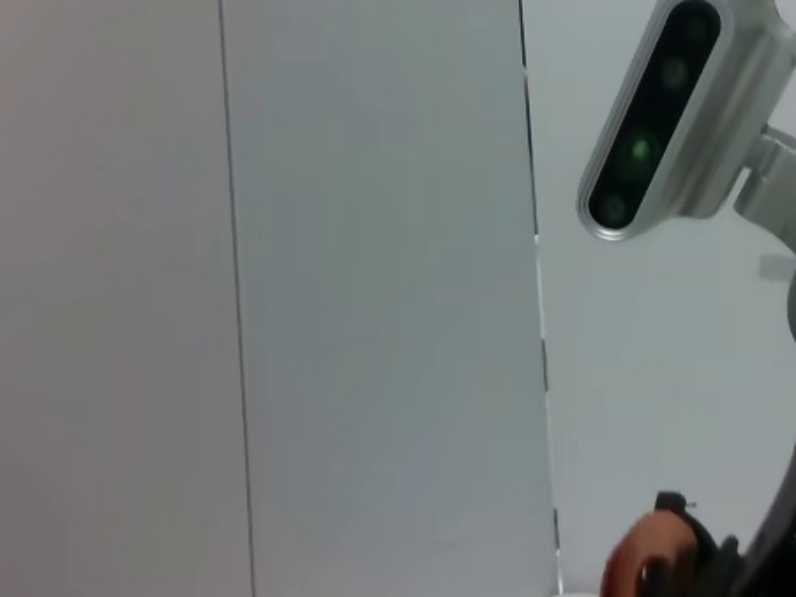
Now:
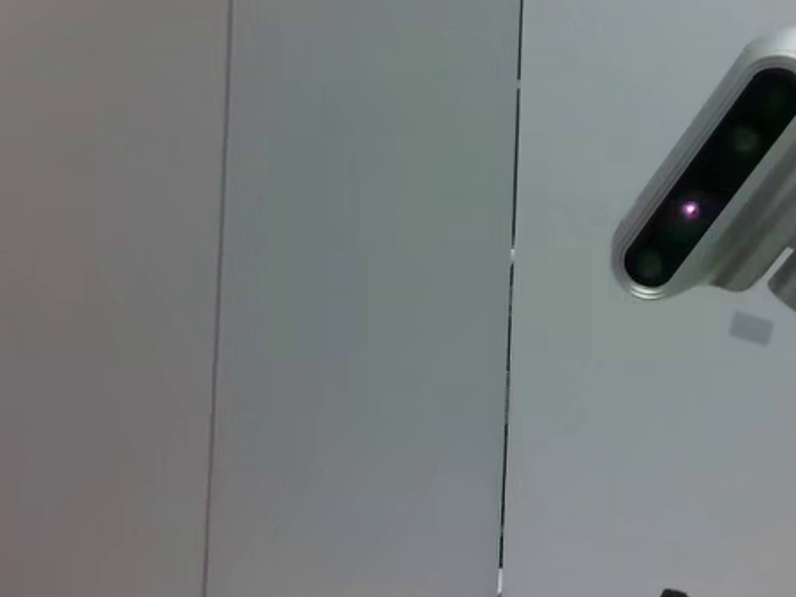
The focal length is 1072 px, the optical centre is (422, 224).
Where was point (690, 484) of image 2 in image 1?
[734, 438]
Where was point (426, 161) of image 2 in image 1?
[433, 146]
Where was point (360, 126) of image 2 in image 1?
[363, 117]
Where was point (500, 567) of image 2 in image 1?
[557, 548]
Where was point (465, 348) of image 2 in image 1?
[494, 326]
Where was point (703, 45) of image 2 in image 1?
hidden
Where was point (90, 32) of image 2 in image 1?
[83, 50]
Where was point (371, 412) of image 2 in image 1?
[405, 395]
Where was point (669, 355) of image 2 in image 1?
[699, 312]
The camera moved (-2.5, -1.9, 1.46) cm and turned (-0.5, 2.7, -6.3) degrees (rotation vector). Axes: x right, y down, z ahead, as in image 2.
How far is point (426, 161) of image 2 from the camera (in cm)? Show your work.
In image 1: (433, 146)
Lens distortion: small
Corrected for the turn = (433, 146) rotated by (0.5, -2.7, 6.3) degrees = (392, 135)
Disparity in x = 392 - 426 = -34 px
Pixels from centre = 392 - 422 = -30 px
Depth = (focal length × move right - pixels from centre × move ahead) / disparity = (1072 × (-2.5) - (-30) × 1.46) / (-34) = (-2680 - (-43.8)) / (-34) = -2636.2 / (-34) = 77.5 cm
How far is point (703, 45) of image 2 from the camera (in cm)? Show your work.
In image 1: hidden, so can't triangulate
Depth ≈ 84.8 cm
